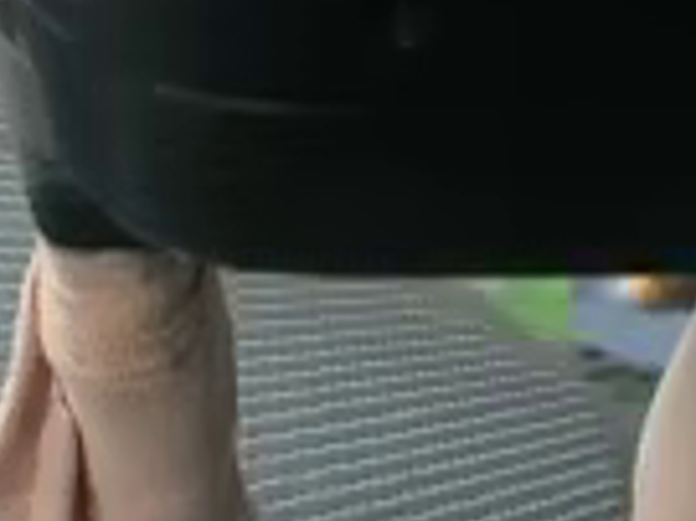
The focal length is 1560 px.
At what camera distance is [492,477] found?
0.90m

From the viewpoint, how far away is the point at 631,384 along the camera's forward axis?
114.0cm

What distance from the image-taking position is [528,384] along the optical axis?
40.84 inches

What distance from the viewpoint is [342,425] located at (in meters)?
0.85
